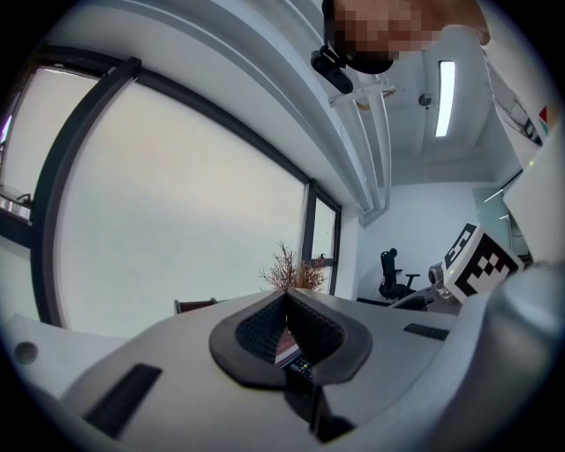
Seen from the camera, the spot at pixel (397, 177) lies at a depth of 7.3 feet.
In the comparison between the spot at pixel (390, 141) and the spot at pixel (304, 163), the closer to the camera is the spot at pixel (304, 163).
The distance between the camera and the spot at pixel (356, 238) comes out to 5.8 feet.
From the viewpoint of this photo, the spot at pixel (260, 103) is 1.9 feet away.
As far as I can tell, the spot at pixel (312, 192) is 4.3 feet from the camera.
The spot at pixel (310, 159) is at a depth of 3.4 feet.
